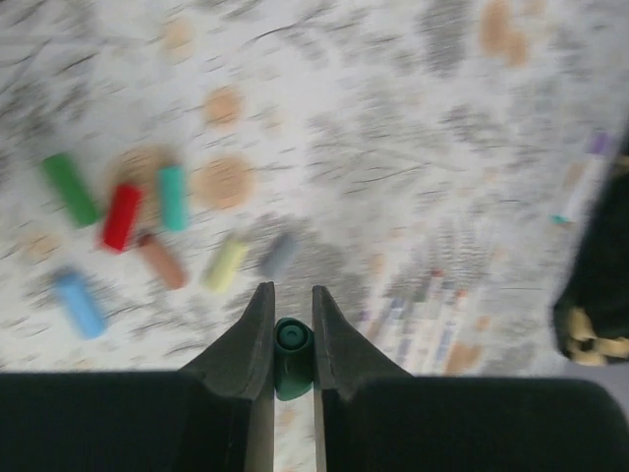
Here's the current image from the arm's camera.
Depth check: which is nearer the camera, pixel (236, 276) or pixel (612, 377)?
pixel (236, 276)
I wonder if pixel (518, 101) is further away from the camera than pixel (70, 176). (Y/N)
Y
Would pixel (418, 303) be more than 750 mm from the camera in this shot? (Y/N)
N
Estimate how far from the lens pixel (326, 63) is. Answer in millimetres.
242
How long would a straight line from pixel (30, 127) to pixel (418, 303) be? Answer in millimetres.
300
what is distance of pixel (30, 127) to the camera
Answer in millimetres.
164
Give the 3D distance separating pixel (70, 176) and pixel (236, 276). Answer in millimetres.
103
